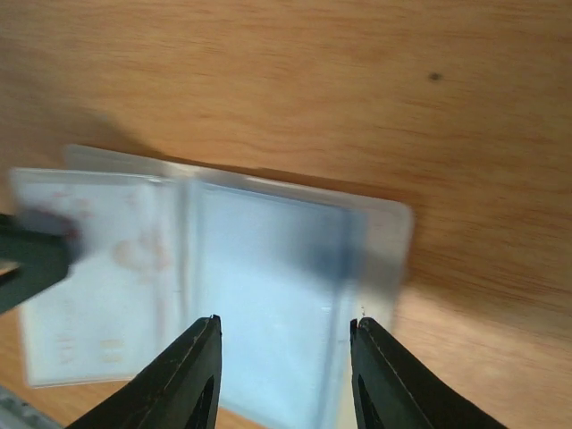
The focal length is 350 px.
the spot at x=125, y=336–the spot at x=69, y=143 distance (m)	0.096
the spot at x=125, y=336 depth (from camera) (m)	0.160
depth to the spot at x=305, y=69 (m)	0.115
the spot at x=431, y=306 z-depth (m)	0.114
